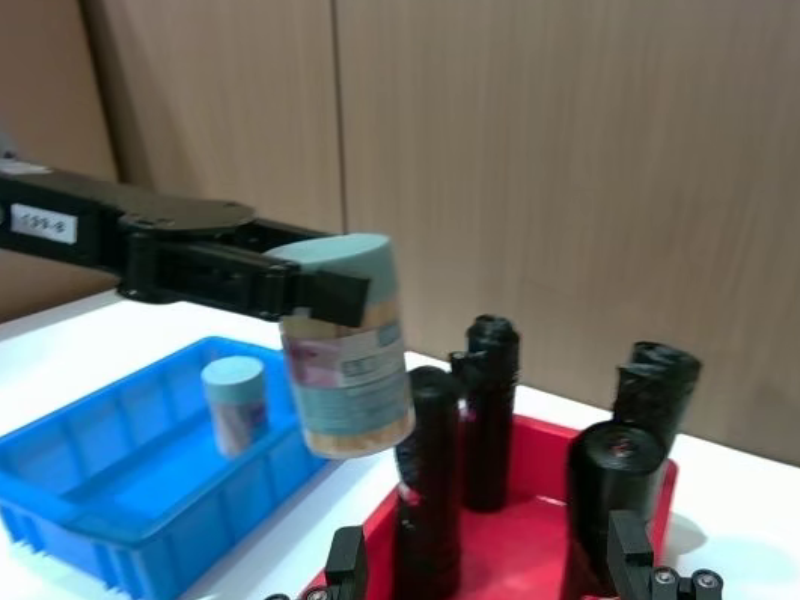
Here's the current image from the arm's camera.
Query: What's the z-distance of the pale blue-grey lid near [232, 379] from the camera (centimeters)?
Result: 48.8 centimeters.
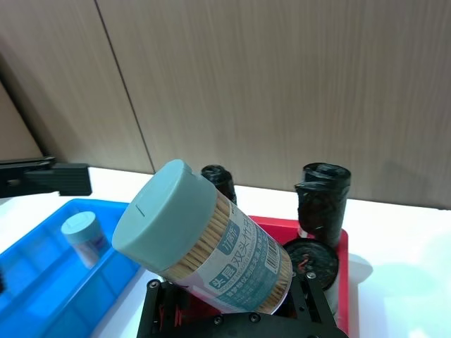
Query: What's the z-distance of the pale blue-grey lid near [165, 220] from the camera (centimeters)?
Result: 9.7 centimeters.
